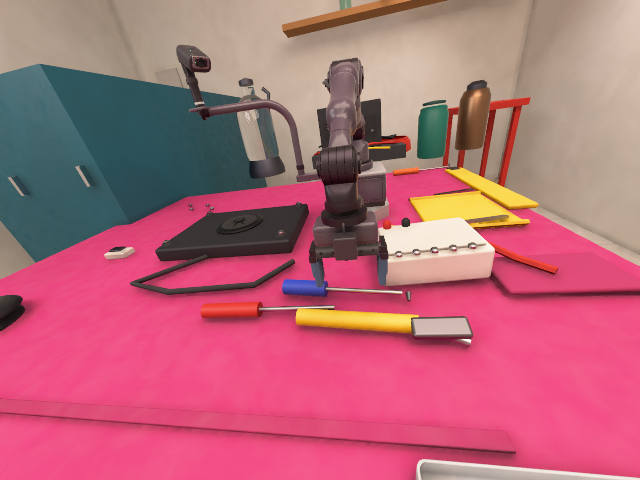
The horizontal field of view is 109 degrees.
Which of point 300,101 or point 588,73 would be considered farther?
point 300,101

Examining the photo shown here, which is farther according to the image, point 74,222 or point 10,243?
point 10,243

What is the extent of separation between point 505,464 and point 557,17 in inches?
129.26

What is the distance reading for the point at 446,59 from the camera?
247.1 cm

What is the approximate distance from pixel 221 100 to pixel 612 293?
2.81m

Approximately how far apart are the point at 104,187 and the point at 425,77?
3081mm

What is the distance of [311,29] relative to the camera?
2323mm

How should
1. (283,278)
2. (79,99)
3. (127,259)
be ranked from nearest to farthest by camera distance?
(283,278)
(127,259)
(79,99)

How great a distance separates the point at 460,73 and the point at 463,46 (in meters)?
0.23

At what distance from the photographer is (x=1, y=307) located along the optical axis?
0.60m

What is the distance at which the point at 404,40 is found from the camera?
244.0 cm

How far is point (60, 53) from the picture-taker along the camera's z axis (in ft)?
6.93

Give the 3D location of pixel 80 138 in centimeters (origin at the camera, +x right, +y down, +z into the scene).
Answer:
(-112.5, -47.7, 108.1)

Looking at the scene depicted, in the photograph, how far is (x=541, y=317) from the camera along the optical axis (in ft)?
1.29

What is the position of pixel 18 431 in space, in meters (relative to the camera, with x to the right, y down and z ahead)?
(-0.461, 0.293, 0.352)

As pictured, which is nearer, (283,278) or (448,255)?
(448,255)

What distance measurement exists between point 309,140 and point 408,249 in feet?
9.44

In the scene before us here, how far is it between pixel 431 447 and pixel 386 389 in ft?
0.25

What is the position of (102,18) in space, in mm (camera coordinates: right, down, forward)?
(-2363, -2407, 2502)

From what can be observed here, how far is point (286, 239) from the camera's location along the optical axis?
70.0 cm

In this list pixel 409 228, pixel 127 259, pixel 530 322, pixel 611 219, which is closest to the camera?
pixel 530 322

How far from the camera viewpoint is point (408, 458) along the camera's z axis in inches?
10.25

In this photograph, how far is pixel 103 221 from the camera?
1294mm
